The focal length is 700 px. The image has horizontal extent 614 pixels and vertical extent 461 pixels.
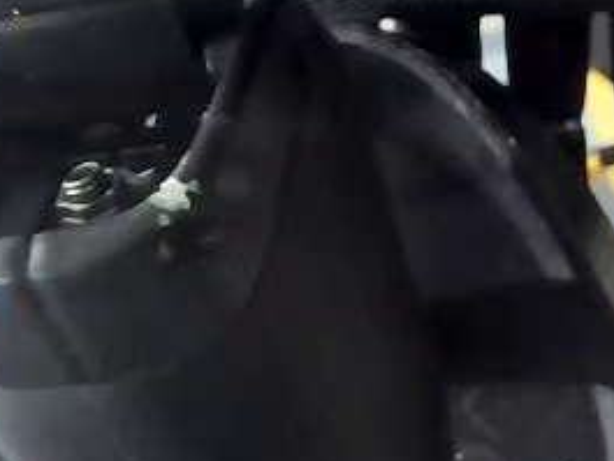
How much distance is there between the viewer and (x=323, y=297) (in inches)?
3.05

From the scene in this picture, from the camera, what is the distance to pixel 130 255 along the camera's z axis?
0.07 meters

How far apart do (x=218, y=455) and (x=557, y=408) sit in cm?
5.3

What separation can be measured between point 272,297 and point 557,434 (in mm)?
59

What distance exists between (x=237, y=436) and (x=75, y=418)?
1.5 centimetres

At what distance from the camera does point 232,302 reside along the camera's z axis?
0.07 meters

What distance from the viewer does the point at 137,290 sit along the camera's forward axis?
0.07 meters

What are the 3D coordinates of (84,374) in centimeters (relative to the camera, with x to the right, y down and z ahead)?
(-2.0, 1.3, 7.1)

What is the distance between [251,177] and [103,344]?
0.02 m

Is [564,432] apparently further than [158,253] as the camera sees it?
Yes

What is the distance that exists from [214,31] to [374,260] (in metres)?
0.03

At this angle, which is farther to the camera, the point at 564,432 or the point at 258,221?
the point at 564,432

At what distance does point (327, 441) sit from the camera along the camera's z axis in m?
0.08

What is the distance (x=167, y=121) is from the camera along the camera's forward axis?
76 millimetres

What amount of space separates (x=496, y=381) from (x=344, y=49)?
0.177ft

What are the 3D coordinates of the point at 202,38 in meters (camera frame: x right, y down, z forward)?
(-0.011, -0.021, 0.078)

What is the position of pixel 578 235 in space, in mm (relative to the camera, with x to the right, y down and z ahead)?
(42, 1, 106)

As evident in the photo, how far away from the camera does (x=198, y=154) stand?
0.07 meters

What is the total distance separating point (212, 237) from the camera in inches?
2.56

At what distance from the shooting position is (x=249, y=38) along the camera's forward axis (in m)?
0.08

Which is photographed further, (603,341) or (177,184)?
(603,341)
